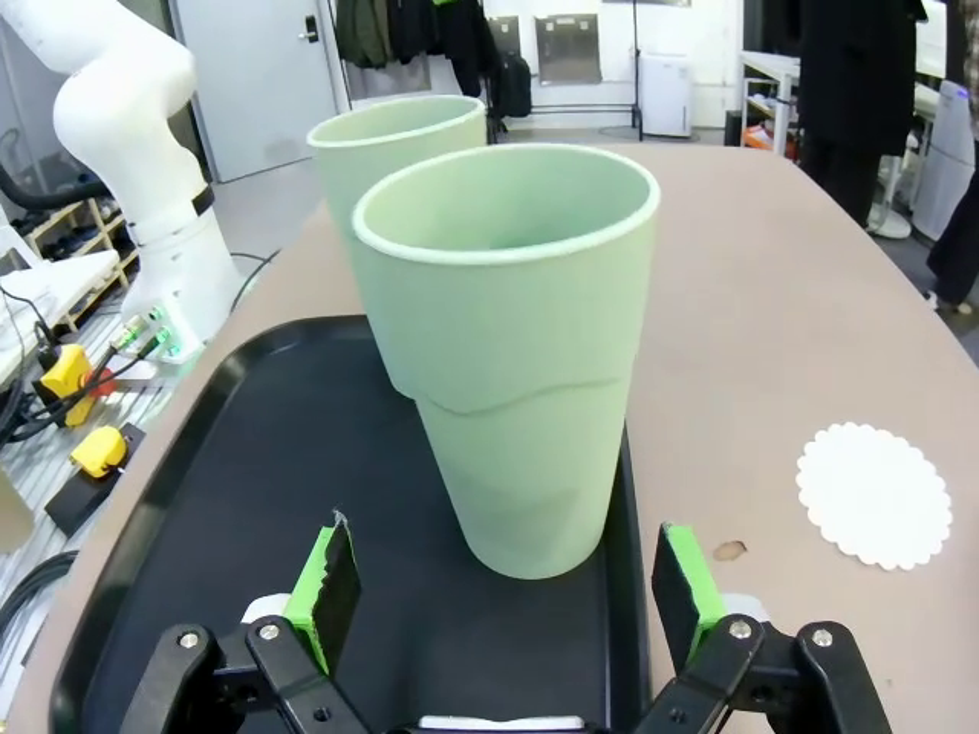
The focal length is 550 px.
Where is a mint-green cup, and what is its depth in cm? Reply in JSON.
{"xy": [508, 253], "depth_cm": 11.7}
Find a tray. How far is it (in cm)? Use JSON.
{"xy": [297, 431], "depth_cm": 31.4}
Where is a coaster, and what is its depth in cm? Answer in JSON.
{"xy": [875, 497], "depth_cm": 23.4}
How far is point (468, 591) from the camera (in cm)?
22.7
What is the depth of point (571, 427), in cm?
16.2
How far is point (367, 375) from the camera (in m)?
0.348
